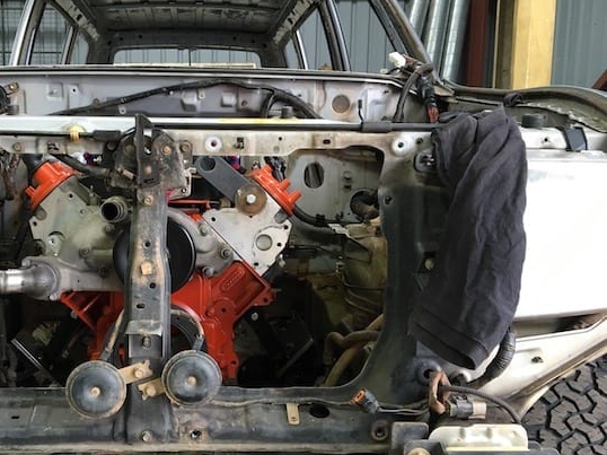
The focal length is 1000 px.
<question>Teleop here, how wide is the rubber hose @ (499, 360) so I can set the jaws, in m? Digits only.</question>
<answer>0.03</answer>
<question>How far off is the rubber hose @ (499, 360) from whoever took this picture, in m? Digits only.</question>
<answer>1.73</answer>
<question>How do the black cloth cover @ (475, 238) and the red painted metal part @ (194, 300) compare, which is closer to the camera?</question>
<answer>black cloth cover</answer>
